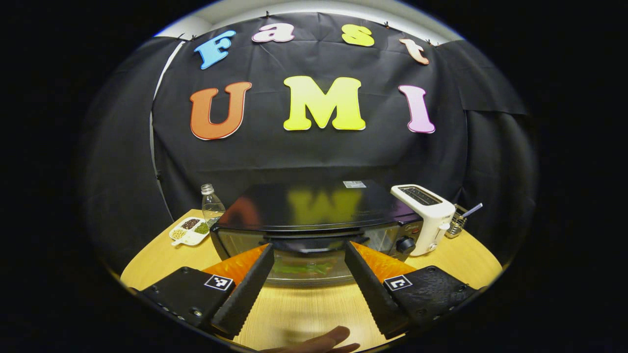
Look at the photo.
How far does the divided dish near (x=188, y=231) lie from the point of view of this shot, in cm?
35.5
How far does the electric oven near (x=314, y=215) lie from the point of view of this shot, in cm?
20.7
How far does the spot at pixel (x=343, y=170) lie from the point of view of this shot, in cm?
58.9
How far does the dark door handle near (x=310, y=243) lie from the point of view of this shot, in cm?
16.5
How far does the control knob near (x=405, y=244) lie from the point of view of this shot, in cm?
17.9
